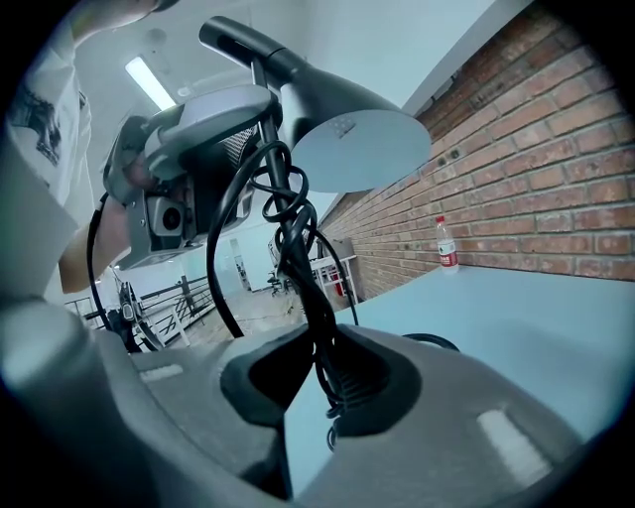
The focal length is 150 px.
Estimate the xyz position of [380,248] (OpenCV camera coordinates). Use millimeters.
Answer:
(503, -12, 1199)

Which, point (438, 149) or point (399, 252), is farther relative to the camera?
point (399, 252)

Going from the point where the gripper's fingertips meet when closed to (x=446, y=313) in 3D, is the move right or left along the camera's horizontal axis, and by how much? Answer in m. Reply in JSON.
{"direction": "right", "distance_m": 0.334}

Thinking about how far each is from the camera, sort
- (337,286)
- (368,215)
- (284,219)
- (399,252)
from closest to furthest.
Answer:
1. (284,219)
2. (399,252)
3. (368,215)
4. (337,286)

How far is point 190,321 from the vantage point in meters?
2.903

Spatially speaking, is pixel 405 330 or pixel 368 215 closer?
pixel 405 330

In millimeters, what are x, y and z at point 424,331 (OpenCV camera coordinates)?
(241, 190, 281)

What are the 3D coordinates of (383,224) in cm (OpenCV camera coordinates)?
(47.1, -18.8, 105.9)

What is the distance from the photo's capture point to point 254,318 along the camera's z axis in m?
2.755

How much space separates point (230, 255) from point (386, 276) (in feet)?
15.916

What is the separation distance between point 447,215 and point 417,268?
15.46 inches

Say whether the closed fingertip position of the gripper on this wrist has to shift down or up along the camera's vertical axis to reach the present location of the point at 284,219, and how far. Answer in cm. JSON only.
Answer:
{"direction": "up", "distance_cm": 7.4}

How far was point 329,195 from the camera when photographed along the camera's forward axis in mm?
1716

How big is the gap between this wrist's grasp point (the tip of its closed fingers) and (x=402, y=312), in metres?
0.402

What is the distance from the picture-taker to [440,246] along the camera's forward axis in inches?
19.37

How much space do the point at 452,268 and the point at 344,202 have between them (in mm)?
1403

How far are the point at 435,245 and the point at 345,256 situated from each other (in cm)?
125.9

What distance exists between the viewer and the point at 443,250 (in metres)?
0.481

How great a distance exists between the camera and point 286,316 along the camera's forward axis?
2.622 meters

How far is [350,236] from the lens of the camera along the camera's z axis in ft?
6.018

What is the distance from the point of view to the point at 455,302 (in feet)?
1.055

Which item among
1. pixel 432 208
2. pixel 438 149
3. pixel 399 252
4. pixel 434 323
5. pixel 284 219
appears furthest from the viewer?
pixel 399 252

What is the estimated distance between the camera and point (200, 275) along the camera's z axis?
432.9 centimetres

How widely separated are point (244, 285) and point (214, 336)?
98.41 inches

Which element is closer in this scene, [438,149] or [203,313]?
[438,149]

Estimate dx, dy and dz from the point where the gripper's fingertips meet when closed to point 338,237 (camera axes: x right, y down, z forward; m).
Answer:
(0.307, -0.251, 2.271)

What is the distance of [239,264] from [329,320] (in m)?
5.223
